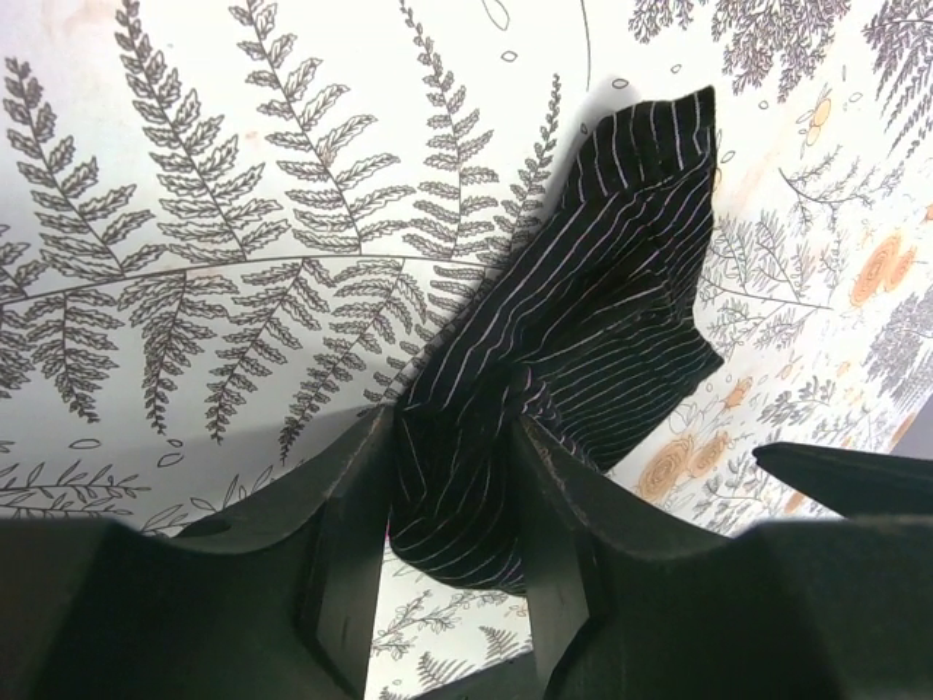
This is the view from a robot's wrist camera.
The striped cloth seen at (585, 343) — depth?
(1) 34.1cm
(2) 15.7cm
2
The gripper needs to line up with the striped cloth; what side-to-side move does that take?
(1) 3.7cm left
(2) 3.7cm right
2
